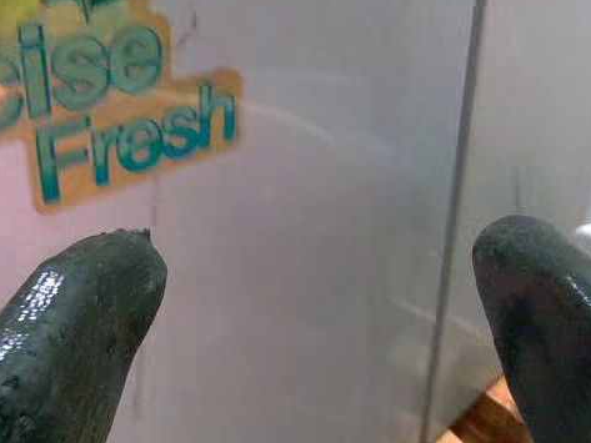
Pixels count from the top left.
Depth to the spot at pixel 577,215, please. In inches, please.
Relative to the camera, the spot at pixel 577,215 sits at a depth of 29.0 in.

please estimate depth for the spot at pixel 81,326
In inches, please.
Relative to the camera, the spot at pixel 81,326 sits at a depth of 2.6 in.

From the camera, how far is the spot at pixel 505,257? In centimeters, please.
The camera is separated from the spot at pixel 505,257 by 8.8 cm.

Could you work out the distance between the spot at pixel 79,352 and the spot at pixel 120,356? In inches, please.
The spot at pixel 79,352 and the spot at pixel 120,356 are 0.6 in apart.

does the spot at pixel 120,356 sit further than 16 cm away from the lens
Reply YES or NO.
NO

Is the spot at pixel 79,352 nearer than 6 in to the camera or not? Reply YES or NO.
YES

